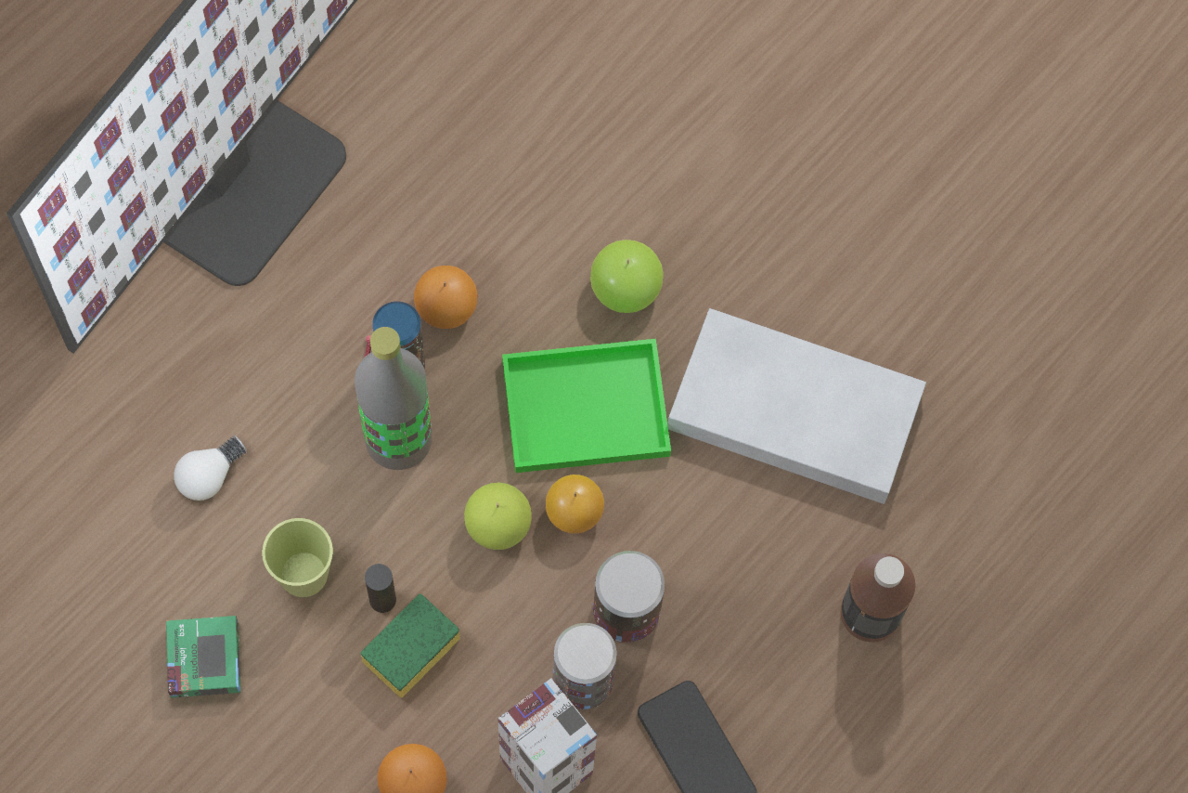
**Question:** How far apart, point to point, are the point at [613, 583] and the box at [203, 656]?
**Answer:** ~0.45 m

**Question:** How far apart, point to point, are the can at [585, 664] and the monitor at [184, 159]?
**Answer:** ~0.70 m

**Question:** How far apart, point to point, are the point at [741, 415] and the point at [523, 314]?
**Answer:** ~0.28 m

**Question:** How far apart, point to point, are the point at [675, 705] and the point at [1093, 386]?
**Answer:** ~0.61 m

**Question:** How far apart, point to point, are the point at [510, 382] and the point at [888, 474]?
**Answer:** ~0.44 m

**Question:** Give me the depth of the box at [203, 656].
**Answer:** ~2.87 m

